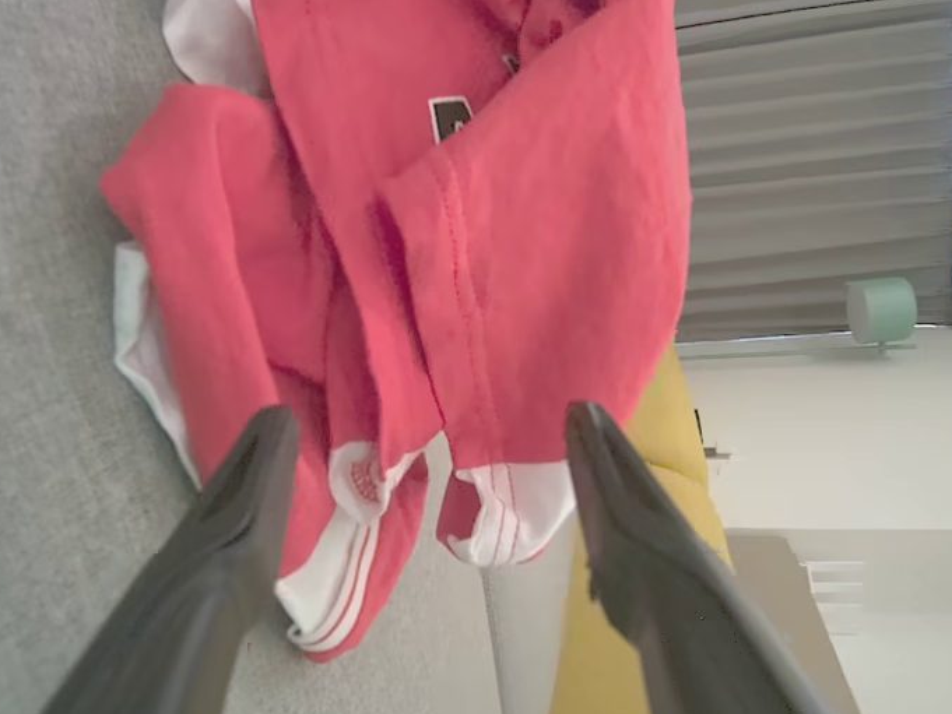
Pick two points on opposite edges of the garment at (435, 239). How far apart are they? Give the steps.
Physical span ≈ 13.4 cm
Edges: (170, 372), (682, 116)
Span in pixels = √((682 - 170)² + (372 - 116)²) = 572 px
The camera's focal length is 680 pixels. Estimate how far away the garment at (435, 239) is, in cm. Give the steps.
Distance = focal length × physical span / span in pixels = 680 × 13.4 / 572 = 15.9 cm
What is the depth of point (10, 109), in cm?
13.6
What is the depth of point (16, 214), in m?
0.136
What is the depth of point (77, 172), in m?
0.150
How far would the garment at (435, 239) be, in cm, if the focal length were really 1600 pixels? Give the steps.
Distance = focal length × physical span / span in pixels = 1600 × 13.4 / 572 = 37.5 cm
